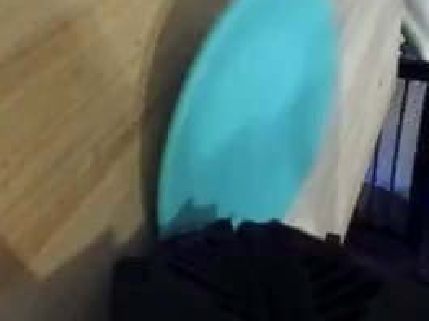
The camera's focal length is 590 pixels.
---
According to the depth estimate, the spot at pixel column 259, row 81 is 229 millimetres from the camera.
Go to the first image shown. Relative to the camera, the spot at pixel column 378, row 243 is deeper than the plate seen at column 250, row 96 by 1153 millimetres.
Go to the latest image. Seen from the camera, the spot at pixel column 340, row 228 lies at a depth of 554 millimetres.
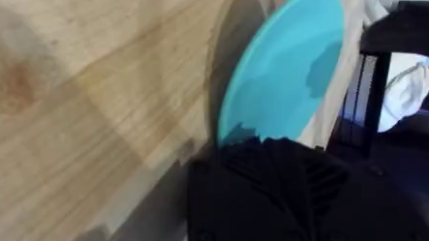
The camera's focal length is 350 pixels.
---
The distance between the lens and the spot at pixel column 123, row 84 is 112 millimetres.
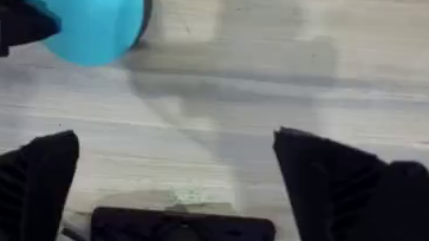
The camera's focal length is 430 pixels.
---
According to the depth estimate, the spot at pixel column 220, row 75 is 426 millimetres from the camera.
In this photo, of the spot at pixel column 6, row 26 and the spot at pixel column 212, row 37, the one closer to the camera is the spot at pixel column 6, row 26.
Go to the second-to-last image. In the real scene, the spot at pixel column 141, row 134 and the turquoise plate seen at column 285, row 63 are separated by 109 millimetres, point to point.
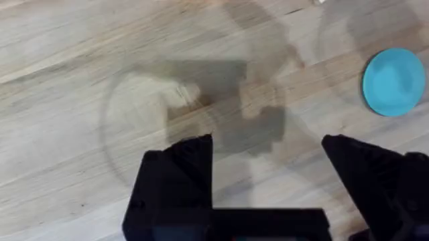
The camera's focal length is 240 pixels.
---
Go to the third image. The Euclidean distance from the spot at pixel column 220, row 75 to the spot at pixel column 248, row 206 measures 149 millimetres.
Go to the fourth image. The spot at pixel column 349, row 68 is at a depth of 408 millimetres.
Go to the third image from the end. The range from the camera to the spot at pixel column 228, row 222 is 121 millimetres.
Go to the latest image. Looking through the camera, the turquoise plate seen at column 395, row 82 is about 415 millimetres away.
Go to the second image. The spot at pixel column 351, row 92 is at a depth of 1342 millimetres.
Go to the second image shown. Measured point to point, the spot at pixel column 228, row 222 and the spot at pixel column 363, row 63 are 1291 millimetres apart.
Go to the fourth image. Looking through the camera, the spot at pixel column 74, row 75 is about 362 millimetres away.
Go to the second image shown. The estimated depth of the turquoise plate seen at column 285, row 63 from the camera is 204 millimetres.
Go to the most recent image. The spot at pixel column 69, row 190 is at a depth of 379 millimetres.
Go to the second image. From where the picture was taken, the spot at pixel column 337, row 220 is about 121 millimetres away.
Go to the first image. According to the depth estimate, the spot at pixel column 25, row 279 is 126 millimetres from the camera.
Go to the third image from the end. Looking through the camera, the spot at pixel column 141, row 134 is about 125 millimetres away.
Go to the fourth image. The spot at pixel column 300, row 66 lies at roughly 399 millimetres from the camera.
